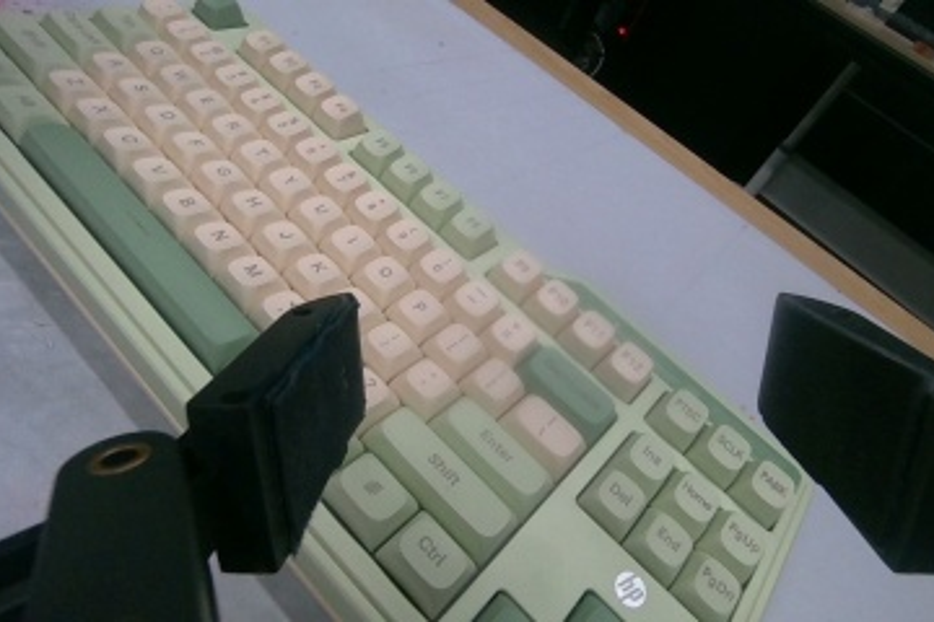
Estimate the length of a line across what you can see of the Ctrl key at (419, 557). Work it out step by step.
Physical span ≈ 2.1 cm
Edge pixels: (398, 536), (455, 593)
Apparent span = √((455 - 398)² + (593 - 536)²) = 81 px
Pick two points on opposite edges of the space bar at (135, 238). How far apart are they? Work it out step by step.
Physical span ≈ 1.7 cm
Edge pixels: (113, 258), (156, 221)
Apparent span = √((156 - 113)² + (258 - 221)²) = 57 px
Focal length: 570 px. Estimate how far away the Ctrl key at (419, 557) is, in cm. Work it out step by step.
Distance from the camera = focal length · physical span / apparent span = 570 · 2.1 / 81 = 14.8 cm
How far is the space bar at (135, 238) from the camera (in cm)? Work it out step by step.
Distance from the camera = focal length · physical span / apparent span = 570 · 1.7 / 57 = 17.0 cm
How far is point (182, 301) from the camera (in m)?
0.17
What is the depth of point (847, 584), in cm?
23.2
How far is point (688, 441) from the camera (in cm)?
20.3
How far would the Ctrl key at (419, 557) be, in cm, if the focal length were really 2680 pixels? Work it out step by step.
Distance from the camera = focal length · physical span / apparent span = 2680 · 2.1 / 81 = 69.5 cm
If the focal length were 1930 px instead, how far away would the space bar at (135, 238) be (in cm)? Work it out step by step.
Distance from the camera = focal length · physical span / apparent span = 1930 · 1.7 / 57 = 57.6 cm
